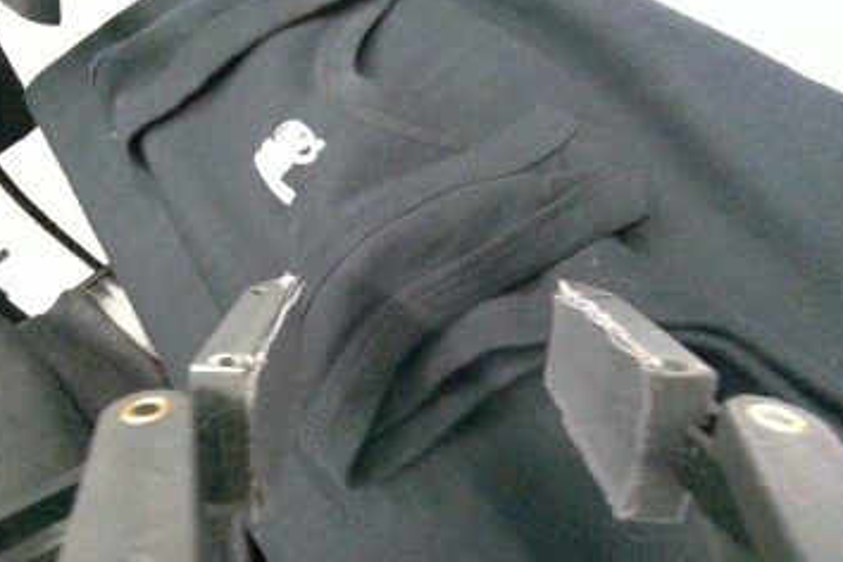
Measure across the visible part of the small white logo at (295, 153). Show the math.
Actual span ≈ 2.2 cm
Endpoints: (267, 182), (312, 137)
Apparent span = √((312 − 267)² + (182 − 137)²) = 64 px
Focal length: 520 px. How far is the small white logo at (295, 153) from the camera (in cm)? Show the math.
Depth = focal length × actual span ÷ apparent span = 520 × 2.2 ÷ 64 = 17.9 cm
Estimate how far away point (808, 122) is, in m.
0.148
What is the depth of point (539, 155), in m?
0.148
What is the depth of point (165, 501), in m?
0.050
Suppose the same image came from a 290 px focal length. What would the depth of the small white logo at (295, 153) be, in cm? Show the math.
Depth = focal length × actual span ÷ apparent span = 290 × 2.2 ÷ 64 = 10.0 cm
